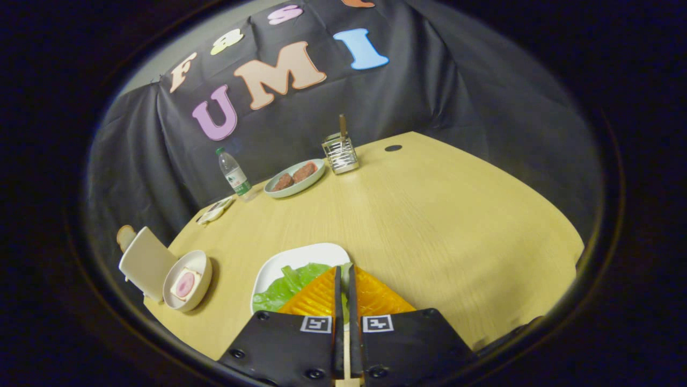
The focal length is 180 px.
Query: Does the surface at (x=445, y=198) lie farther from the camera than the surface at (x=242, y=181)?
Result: Nope
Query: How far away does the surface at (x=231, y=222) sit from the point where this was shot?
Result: 47.7 cm
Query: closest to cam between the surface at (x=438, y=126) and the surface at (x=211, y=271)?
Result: The surface at (x=211, y=271)
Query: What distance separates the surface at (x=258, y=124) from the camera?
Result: 71.8 cm
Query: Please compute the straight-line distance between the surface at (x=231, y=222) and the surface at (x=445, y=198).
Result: 59.1 cm
